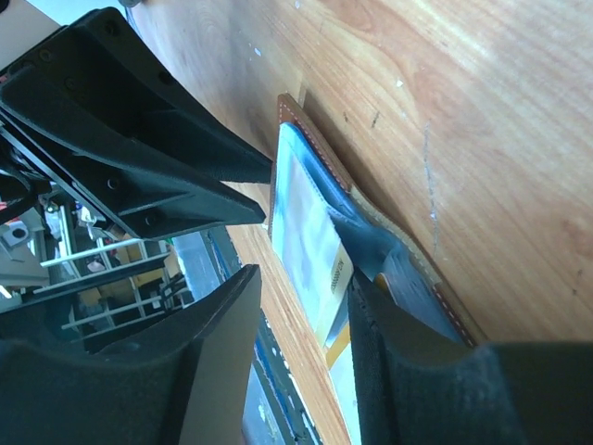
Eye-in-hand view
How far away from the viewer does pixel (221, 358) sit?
0.091 metres, roughly.

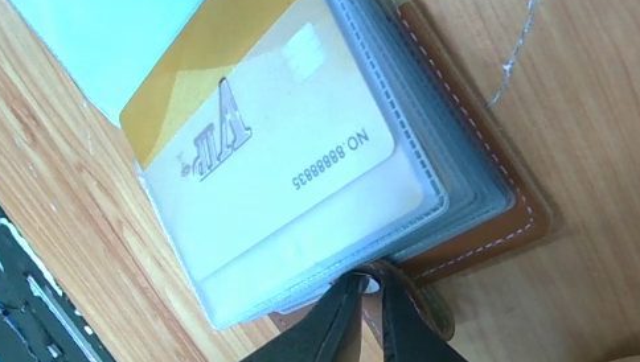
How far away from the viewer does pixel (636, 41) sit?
0.097 metres, roughly.

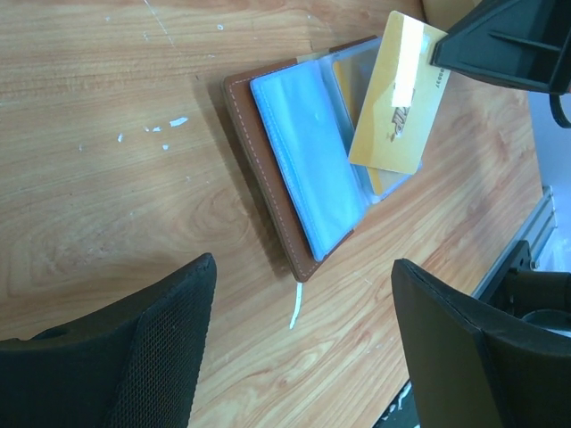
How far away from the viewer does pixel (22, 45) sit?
0.130 metres, roughly.

